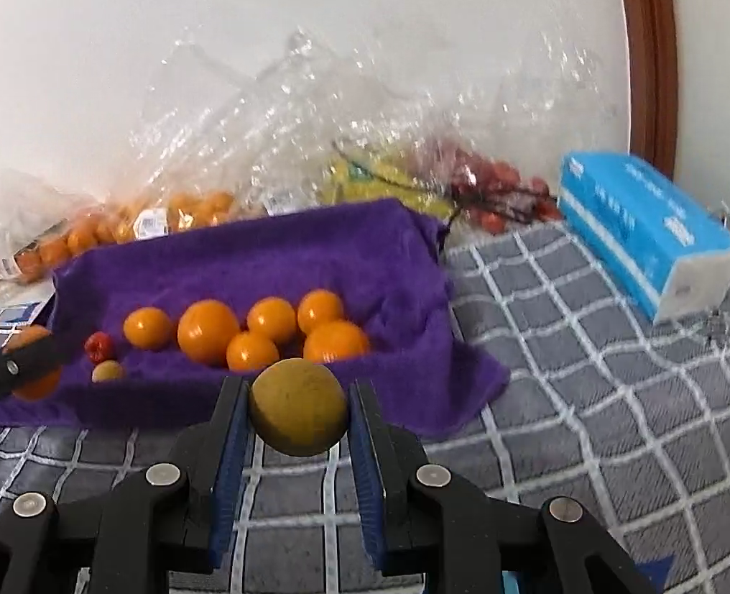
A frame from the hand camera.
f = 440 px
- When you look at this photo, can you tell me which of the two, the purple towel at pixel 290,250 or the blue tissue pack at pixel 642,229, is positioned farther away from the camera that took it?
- The purple towel.
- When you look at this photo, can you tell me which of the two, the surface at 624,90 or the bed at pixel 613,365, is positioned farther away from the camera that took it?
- The surface at 624,90.
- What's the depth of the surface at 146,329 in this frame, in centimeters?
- ~29.8 cm.
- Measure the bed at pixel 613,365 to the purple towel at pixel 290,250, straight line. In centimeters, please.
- ~28.6 cm.
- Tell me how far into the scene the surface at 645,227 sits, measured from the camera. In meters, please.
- ~0.257 m.
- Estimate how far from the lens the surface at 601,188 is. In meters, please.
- ~0.301 m.
